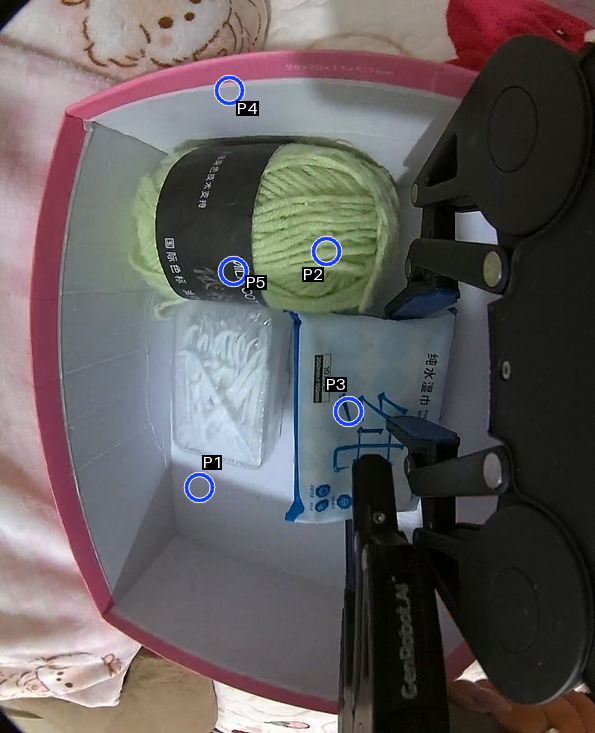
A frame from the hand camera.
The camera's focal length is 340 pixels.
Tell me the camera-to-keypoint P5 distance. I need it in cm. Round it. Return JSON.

{"result_cm": 12}

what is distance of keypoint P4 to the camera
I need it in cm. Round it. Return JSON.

{"result_cm": 8}

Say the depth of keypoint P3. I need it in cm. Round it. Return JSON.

{"result_cm": 14}

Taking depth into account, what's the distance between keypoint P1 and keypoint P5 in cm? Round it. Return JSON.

{"result_cm": 17}

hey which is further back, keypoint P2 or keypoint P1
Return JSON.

{"result": "keypoint P1"}

